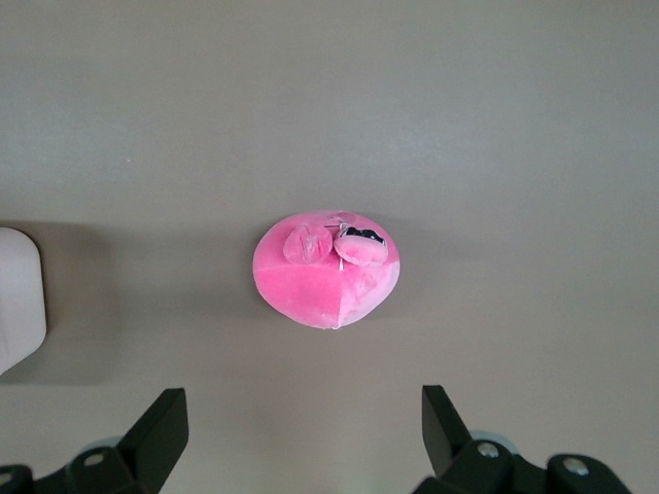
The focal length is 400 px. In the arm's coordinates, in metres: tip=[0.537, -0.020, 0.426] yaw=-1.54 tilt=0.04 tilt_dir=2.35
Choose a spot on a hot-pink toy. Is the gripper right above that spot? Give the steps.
Hot-pink toy: at (325, 267)
Spot straight below the gripper: (329, 258)
Gap right in the image ≈ -0.004 m
Gap up in the image ≈ -0.012 m
Image right, in the arm's axes = (cos(yaw), sin(yaw)) = (cos(-1.54), sin(-1.54)) = (0.031, -1.000)
Image up, in the arm's axes = (-sin(yaw), cos(yaw)) = (1.000, 0.031)
Move = gap right × image right + gap up × image up = -0.004 × (0.031, -1.000) + (-0.012) × (1.000, 0.031) = (-0.012, 0.004) m
Target = tip + move = (0.537, -0.020) + (-0.012, 0.004) = (0.525, -0.016) m
Distance to move = √((-0.012)² + 0.004²) = 0.013 m
Lined up (within 0.02 m)? 0.013 < 0.02, so yes
